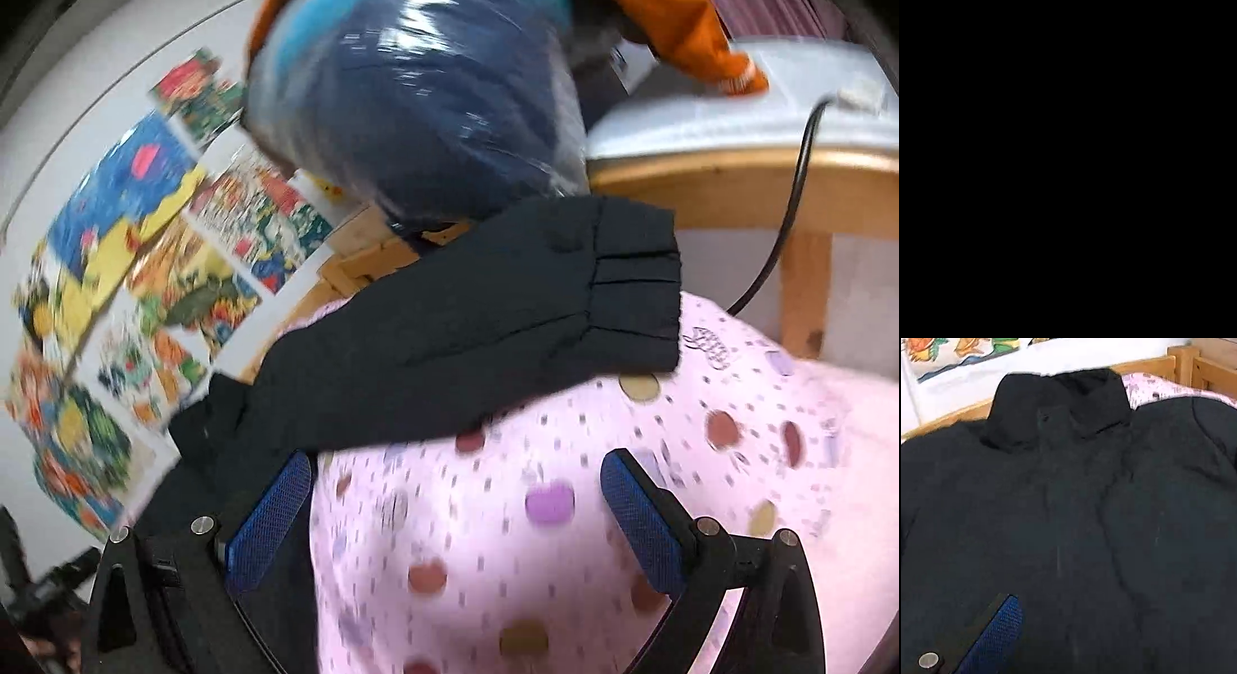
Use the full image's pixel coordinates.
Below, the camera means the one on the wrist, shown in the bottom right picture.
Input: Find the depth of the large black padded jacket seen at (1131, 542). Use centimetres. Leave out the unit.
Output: 30.8
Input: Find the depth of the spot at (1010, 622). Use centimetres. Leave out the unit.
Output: 10.7
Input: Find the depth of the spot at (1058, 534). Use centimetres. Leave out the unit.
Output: 32.9
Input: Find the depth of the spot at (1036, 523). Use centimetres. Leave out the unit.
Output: 34.3
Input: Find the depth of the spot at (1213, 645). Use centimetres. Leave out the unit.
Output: 18.9
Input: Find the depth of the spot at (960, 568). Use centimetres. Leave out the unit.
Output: 29.0
